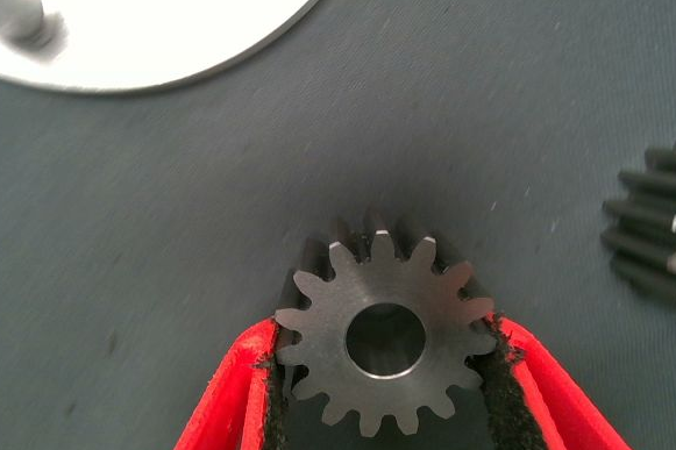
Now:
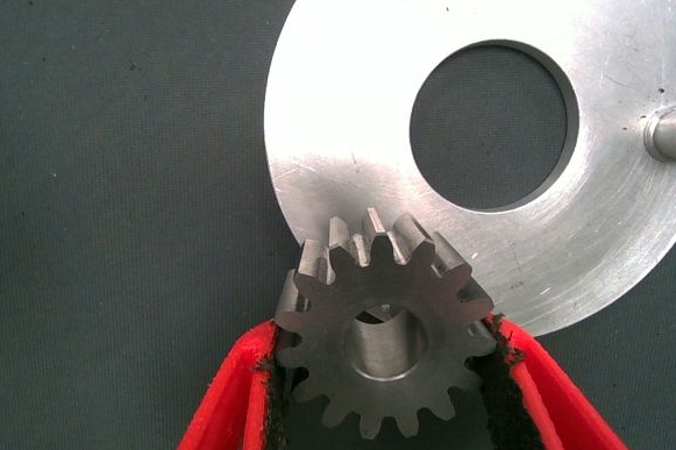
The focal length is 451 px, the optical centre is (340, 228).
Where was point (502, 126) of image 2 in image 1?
out of view
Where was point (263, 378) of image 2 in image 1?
on the gripper
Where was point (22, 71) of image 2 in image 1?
out of view
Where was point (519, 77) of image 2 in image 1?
out of view
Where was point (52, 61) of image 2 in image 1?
out of view
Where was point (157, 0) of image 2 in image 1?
out of view
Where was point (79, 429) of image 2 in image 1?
out of view
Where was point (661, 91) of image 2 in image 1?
out of view
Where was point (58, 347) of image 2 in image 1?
out of view
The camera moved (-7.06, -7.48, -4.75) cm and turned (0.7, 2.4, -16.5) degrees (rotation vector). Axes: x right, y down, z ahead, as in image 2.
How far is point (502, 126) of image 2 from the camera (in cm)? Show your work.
In image 1: out of view, so can't triangulate
Depth ≈ 14.0 cm
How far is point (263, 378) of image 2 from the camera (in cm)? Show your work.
In image 1: it moves with the camera, so can't triangulate
Depth ≈ 7.5 cm
